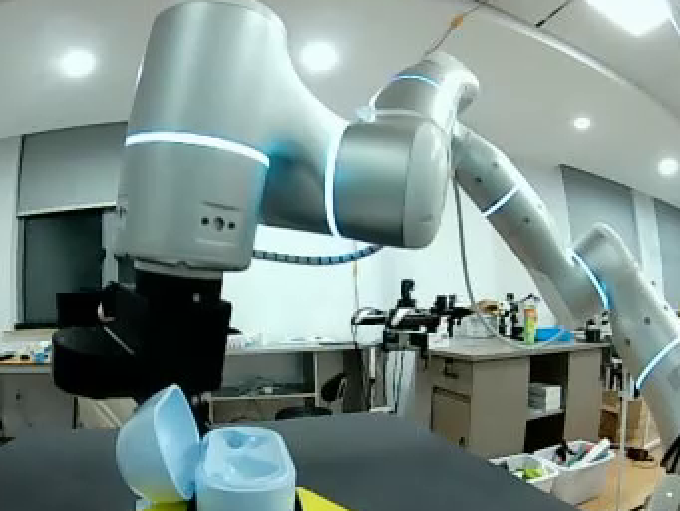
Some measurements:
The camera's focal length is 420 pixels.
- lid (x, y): 154,442
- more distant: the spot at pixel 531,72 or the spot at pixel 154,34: The spot at pixel 531,72.
